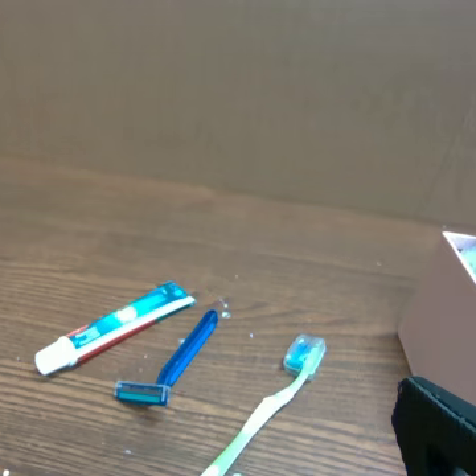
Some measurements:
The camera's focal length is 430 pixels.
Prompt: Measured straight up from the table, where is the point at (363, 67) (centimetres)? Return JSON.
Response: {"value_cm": 18.4}

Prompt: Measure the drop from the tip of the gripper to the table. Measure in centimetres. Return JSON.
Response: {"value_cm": 16.5}

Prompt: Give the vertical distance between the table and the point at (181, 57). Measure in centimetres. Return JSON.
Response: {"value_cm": 16.9}

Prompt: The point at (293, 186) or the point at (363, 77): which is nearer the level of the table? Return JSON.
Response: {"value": "point at (293, 186)"}

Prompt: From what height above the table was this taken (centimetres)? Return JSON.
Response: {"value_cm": 24.2}

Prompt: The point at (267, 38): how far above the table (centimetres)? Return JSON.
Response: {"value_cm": 20.3}

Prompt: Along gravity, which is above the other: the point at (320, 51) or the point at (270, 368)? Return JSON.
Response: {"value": "point at (320, 51)"}

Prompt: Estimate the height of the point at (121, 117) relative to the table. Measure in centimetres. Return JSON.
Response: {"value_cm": 8.3}

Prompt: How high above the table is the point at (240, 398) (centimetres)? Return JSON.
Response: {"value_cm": 0.0}

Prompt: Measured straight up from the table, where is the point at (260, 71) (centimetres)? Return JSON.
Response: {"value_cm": 16.5}

